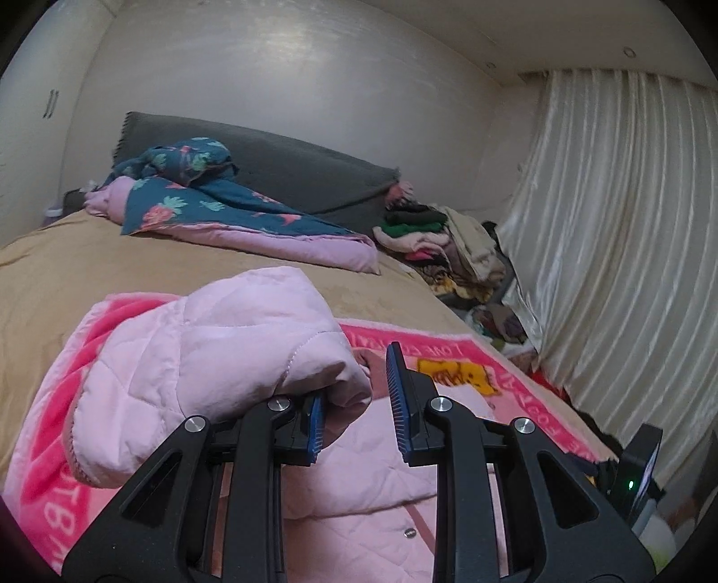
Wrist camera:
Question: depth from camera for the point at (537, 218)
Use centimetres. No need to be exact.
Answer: 167 cm

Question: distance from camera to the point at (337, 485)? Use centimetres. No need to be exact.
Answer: 23 cm

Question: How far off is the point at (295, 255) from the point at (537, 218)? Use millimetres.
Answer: 1720 mm

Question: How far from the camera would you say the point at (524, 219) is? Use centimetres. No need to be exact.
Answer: 174 cm

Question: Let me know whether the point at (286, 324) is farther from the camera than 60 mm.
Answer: yes

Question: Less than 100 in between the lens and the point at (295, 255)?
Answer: yes

